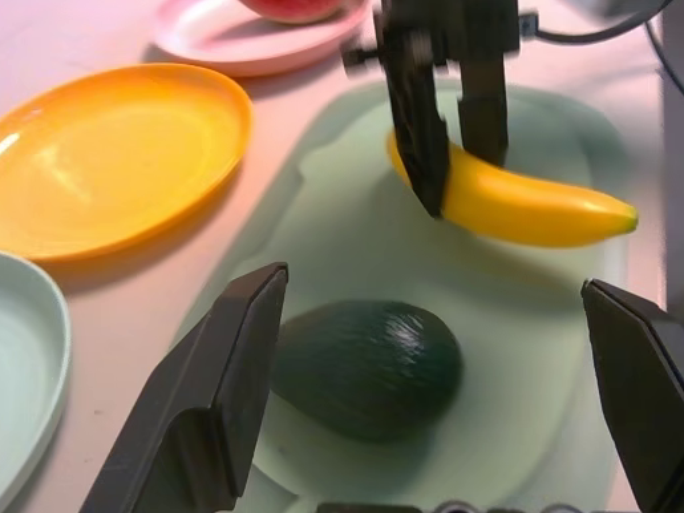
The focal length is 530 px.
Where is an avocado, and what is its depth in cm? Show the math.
Location: (369, 367)
Opposite edges: (354, 437), (381, 300)
Span in pixels = √((381 - 354)² + (437 - 300)²) = 140 px
Physical span ≈ 5.2 cm
Distance from the camera = focal length × physical span / span in pixels = 530 × 5.2 / 140 = 19.7 cm
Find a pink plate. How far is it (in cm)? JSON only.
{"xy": [203, 28], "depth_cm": 47.3}
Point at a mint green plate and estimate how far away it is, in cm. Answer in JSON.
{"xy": [522, 443], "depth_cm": 22.2}
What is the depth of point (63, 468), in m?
0.235
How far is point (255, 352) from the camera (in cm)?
10.1
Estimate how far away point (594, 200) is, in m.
0.254
